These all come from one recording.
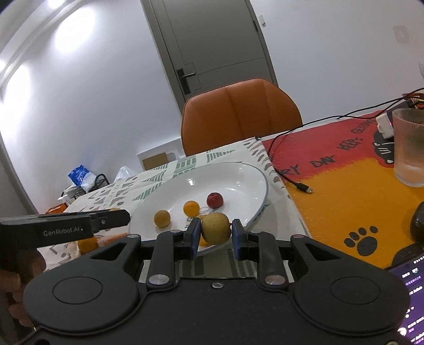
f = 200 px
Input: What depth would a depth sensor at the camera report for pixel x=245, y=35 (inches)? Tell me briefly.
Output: The scene depth at pixel x=245, y=35 is 54.5 inches.
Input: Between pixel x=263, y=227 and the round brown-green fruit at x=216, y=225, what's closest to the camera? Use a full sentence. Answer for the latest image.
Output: Checking pixel x=263, y=227 against the round brown-green fruit at x=216, y=225, the one with less depth is the round brown-green fruit at x=216, y=225.
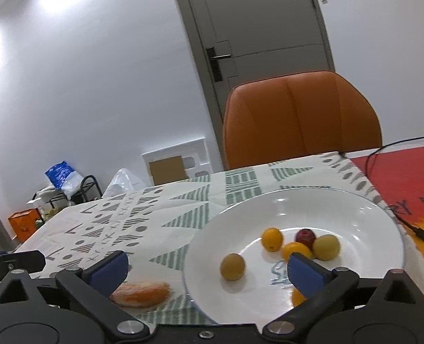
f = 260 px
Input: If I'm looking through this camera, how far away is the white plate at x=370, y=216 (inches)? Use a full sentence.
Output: Judging by eye, the white plate at x=370, y=216 is 8.9 inches from the camera.
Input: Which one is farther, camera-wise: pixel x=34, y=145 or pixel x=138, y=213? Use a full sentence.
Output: Seen from the camera, of pixel x=34, y=145 and pixel x=138, y=213 the further one is pixel x=34, y=145.
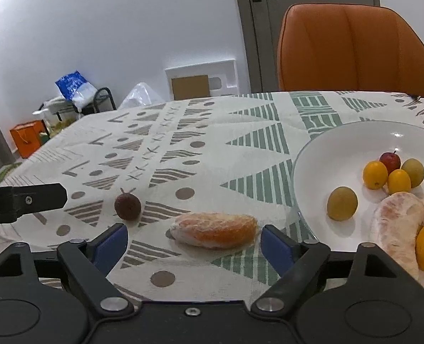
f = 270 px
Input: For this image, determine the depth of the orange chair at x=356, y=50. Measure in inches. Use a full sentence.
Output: From the viewpoint of this photo, the orange chair at x=356, y=50 is 23.4 inches away.
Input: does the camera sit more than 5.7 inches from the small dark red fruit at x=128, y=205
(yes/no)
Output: yes
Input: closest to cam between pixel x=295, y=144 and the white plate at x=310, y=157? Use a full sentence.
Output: Of pixel x=295, y=144 and the white plate at x=310, y=157, the shallower in depth is the white plate at x=310, y=157.
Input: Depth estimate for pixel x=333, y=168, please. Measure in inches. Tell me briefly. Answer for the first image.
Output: Pixel x=333, y=168 appears at a camera distance of 11.9 inches.
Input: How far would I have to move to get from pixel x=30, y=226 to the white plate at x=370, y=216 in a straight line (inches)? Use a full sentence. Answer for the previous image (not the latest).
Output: Taking depth into account, pixel x=30, y=226 and the white plate at x=370, y=216 are 104.5 inches apart.
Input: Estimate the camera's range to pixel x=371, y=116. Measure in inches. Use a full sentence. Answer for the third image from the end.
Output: The estimated depth of pixel x=371, y=116 from the camera is 17.1 inches.
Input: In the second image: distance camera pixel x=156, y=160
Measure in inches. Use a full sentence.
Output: Relative to the camera, pixel x=156, y=160 sits at a depth of 69.7 inches.
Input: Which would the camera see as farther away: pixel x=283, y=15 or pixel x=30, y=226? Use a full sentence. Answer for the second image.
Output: Of pixel x=283, y=15 and pixel x=30, y=226, the one farther from the camera is pixel x=30, y=226.
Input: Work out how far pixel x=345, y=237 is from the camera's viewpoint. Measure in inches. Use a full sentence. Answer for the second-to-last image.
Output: Judging by eye, pixel x=345, y=237 is 9.4 inches from the camera.
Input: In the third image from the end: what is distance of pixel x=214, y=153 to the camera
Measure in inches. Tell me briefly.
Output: The camera is separated from pixel x=214, y=153 by 20.4 inches.
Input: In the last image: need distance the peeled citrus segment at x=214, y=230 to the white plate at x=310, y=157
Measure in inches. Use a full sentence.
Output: The actual distance between the peeled citrus segment at x=214, y=230 and the white plate at x=310, y=157 is close to 4.1 inches.
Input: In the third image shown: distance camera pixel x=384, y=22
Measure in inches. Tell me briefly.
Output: From the lens, pixel x=384, y=22 is about 21.1 inches away.
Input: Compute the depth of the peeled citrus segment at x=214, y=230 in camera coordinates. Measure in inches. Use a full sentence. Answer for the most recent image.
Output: The peeled citrus segment at x=214, y=230 is at a depth of 7.7 inches.
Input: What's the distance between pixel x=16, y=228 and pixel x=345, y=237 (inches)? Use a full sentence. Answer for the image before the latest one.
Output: In the real scene, pixel x=16, y=228 and pixel x=345, y=237 are separated by 112.3 inches, point to point.
